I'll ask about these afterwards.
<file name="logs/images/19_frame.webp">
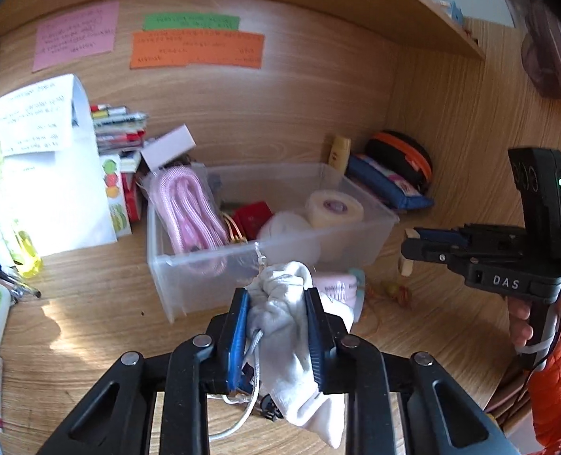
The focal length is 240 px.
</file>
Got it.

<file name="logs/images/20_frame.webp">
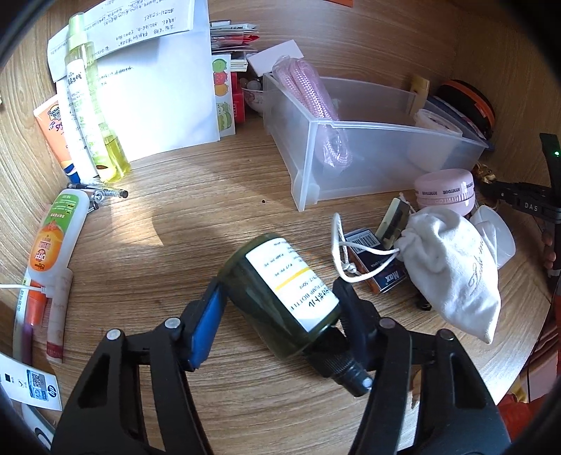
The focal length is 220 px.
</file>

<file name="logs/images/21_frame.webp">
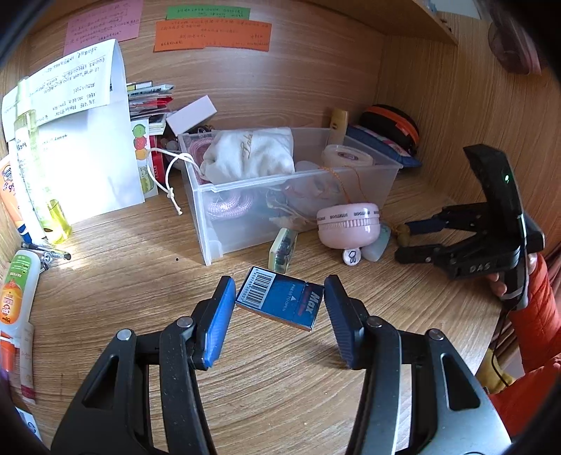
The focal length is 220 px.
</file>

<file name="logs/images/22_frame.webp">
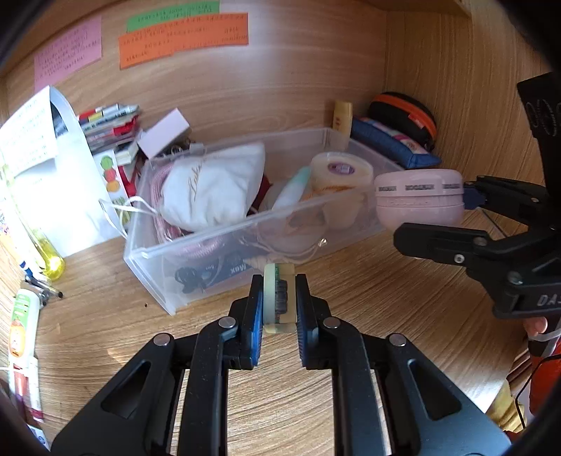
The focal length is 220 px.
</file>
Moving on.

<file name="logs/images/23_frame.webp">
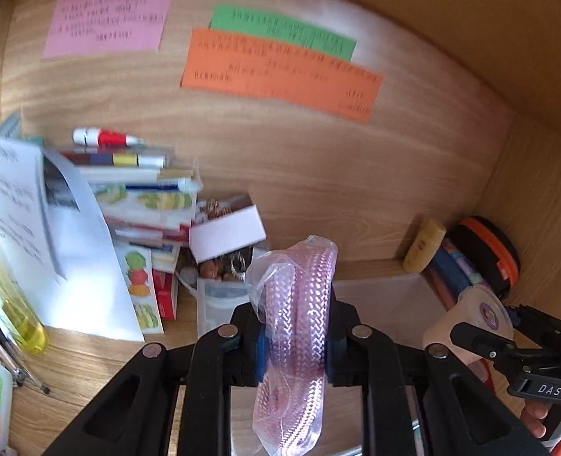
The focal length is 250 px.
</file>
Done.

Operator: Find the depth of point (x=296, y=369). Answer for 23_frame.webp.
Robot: 3.1 inches
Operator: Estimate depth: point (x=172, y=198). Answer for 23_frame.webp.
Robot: 7.2 inches
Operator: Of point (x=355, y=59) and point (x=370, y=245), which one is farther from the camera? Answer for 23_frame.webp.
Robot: point (x=370, y=245)
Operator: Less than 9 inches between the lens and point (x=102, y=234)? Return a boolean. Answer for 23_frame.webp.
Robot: true
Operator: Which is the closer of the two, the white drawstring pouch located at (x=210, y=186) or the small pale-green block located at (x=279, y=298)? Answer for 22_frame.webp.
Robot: the small pale-green block
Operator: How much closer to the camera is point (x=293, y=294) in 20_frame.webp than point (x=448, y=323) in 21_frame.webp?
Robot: 2.3 inches
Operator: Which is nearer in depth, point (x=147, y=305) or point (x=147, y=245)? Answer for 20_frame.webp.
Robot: point (x=147, y=305)
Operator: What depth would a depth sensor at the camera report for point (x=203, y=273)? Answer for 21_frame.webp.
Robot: 7.1 inches
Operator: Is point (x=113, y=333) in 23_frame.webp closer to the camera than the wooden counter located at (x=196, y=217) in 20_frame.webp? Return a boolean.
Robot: false
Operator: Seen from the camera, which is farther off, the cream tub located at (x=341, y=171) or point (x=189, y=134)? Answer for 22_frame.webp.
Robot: point (x=189, y=134)
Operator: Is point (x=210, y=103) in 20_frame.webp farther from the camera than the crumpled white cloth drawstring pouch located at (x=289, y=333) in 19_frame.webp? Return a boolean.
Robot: true
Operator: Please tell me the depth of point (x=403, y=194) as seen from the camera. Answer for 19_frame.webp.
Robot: 14.9 inches
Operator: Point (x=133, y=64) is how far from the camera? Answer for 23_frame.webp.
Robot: 7.0 inches
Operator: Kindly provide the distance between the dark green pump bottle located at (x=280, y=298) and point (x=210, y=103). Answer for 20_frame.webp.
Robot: 9.0 inches
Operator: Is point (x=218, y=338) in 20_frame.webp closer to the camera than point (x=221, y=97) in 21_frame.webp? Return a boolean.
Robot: true
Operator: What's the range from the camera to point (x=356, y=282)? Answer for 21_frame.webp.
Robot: 7.4 inches
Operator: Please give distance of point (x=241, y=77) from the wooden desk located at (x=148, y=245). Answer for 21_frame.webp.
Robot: 13.0 inches
